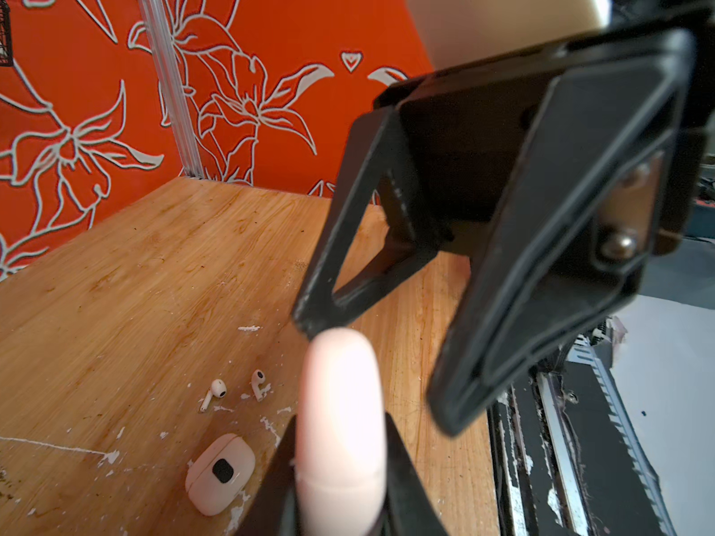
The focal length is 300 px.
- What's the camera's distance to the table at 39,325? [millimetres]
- Estimated at 370 millimetres.
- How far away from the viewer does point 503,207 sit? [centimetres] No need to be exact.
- About 8 centimetres.
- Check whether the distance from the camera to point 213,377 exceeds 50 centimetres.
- nope
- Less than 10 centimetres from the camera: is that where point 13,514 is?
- nope
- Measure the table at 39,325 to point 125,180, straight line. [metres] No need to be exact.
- I'd say 0.37 metres.
